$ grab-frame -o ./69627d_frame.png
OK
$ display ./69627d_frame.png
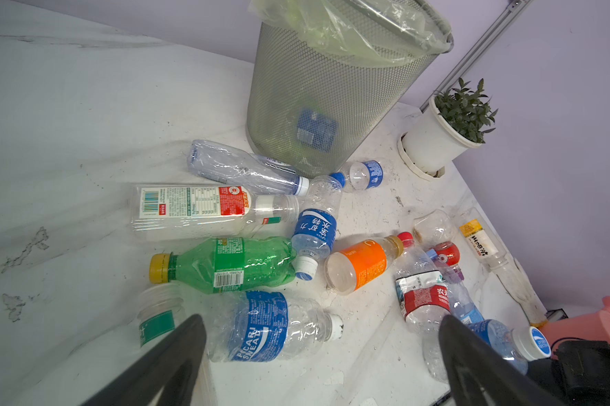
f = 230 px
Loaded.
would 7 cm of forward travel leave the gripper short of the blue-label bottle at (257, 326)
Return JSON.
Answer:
{"answer": true}
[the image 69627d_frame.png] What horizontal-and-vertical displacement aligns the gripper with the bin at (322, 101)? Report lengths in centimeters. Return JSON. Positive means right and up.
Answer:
{"right_cm": 0.2, "up_cm": 5.6}
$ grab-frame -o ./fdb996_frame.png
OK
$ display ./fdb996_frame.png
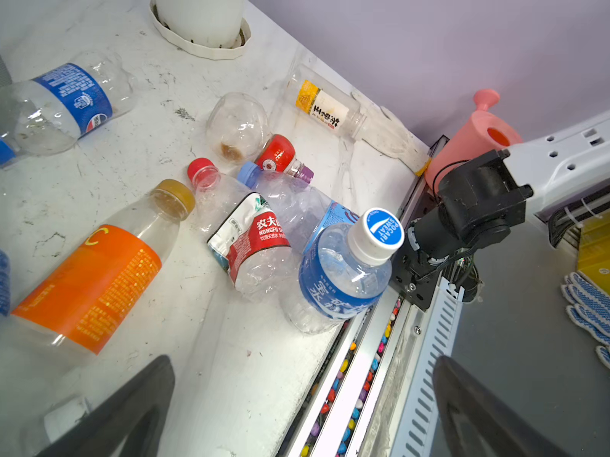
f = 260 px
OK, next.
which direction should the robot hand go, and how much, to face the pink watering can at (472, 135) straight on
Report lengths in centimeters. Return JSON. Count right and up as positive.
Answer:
{"right_cm": 26.6, "up_cm": 2.6}
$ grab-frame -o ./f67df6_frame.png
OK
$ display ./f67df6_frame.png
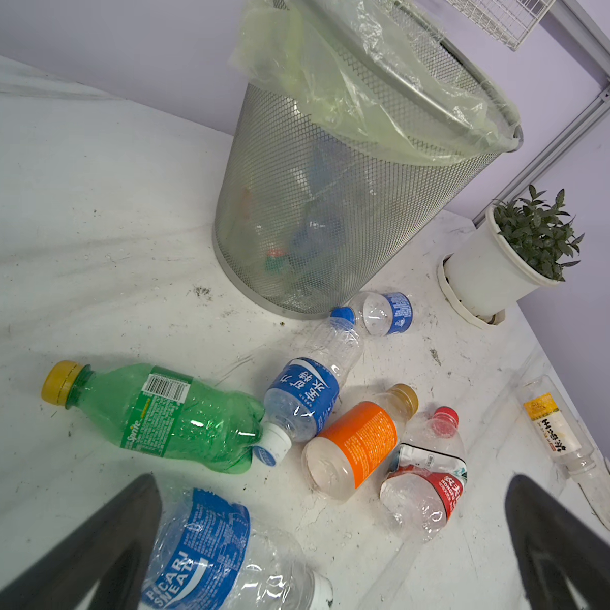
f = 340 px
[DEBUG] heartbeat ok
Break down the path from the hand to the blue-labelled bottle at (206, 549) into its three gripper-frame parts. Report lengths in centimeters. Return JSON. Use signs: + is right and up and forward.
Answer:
{"right_cm": -8.3, "up_cm": -14.8, "forward_cm": 7.1}
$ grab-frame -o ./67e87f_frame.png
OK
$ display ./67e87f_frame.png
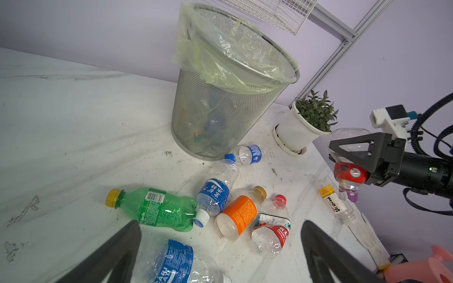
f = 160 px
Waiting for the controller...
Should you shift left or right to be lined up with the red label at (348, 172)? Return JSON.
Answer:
{"answer": "right"}
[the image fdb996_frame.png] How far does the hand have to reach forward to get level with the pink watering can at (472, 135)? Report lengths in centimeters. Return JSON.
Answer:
{"answer_cm": 35.1}
